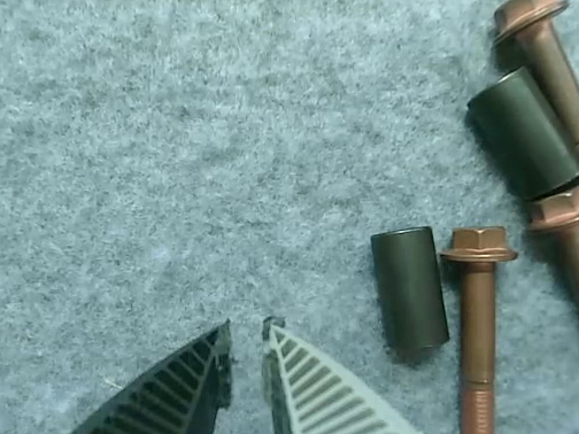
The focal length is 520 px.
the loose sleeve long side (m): 0.034
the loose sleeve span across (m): 0.017
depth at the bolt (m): 0.150
